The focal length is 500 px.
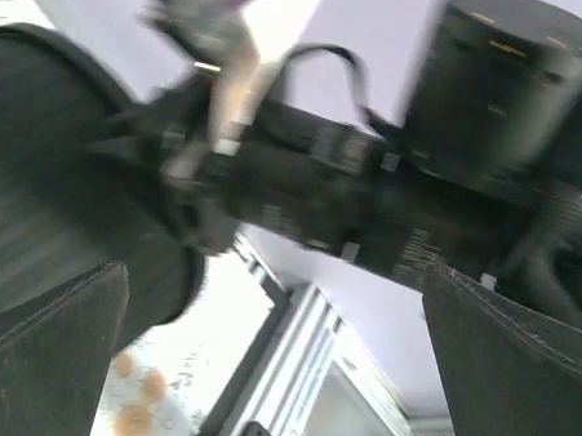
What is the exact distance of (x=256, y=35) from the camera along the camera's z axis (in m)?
0.150

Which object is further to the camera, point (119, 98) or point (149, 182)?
point (119, 98)

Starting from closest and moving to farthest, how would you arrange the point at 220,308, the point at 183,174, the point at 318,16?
the point at 183,174
the point at 318,16
the point at 220,308

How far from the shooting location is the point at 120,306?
147 millimetres

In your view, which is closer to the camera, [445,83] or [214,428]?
[445,83]

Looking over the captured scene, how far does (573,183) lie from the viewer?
0.559ft

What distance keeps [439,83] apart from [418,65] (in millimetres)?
12

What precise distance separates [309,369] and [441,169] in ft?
1.774

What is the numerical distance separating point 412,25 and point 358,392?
1.675 ft

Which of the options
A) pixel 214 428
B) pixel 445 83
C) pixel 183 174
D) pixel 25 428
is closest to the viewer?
pixel 25 428

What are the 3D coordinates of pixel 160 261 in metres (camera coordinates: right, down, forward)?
(-0.083, 0.027, 0.317)

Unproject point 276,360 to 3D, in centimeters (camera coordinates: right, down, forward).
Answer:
(-1.8, 17.8, 63.1)

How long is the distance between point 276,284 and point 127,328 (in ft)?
1.330

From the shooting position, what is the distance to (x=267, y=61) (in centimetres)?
16.0

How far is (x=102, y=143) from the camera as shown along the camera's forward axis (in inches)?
10.11

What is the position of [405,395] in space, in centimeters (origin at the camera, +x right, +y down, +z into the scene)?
(18.2, 28.1, 80.1)

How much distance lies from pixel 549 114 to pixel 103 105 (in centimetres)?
23.6

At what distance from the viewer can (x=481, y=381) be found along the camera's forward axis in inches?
4.29

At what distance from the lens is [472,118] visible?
16.2cm

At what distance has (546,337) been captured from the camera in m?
0.091

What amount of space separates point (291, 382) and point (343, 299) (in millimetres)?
148

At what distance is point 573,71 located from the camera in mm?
148
